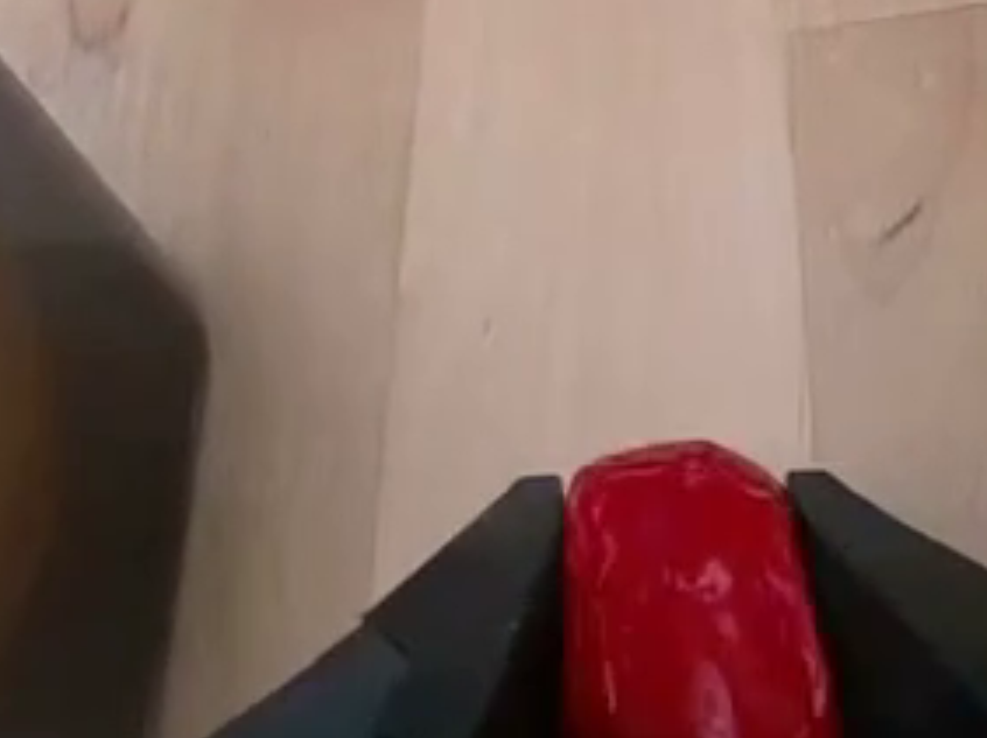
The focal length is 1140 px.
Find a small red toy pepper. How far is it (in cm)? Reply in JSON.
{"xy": [698, 708], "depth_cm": 8.4}
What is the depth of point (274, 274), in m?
0.138
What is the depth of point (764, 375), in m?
0.118
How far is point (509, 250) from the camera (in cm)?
13.1
